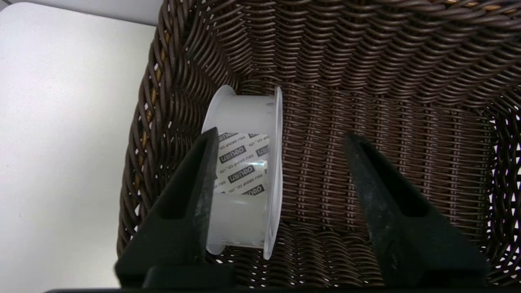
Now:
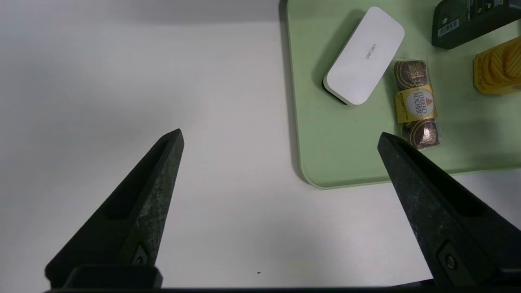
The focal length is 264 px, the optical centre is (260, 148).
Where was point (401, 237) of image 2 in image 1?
out of view
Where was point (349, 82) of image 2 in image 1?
out of view
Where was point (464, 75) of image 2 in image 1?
out of view
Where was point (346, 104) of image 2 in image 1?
out of view
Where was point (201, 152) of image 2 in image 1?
out of view
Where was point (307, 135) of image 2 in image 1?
out of view
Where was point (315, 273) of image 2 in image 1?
out of view
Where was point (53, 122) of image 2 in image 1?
out of view
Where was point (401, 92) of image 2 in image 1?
out of view
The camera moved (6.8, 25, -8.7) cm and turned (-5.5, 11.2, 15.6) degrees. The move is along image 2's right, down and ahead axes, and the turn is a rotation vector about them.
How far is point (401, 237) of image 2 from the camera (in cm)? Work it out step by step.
In image 1: out of view, so can't triangulate
Depth by eye ≈ 35.9 cm
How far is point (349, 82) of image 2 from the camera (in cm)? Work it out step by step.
In image 1: out of view, so can't triangulate
Depth by eye ≈ 32.6 cm
